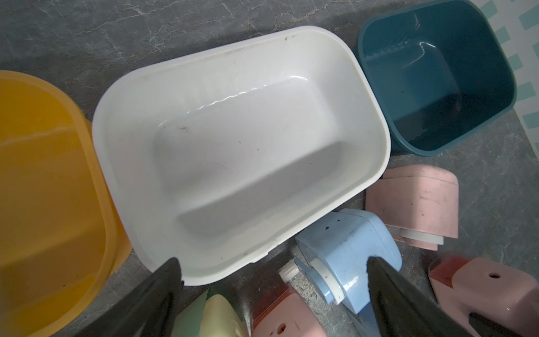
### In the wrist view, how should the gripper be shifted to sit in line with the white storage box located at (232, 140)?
4.5 centimeters to the left, then 1.1 centimeters up

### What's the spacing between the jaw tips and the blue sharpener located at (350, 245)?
8.7 centimeters

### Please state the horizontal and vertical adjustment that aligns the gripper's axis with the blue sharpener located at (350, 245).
6.4 centimeters to the right, then 3.7 centimeters down

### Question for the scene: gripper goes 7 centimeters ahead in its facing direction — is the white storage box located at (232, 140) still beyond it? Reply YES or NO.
YES

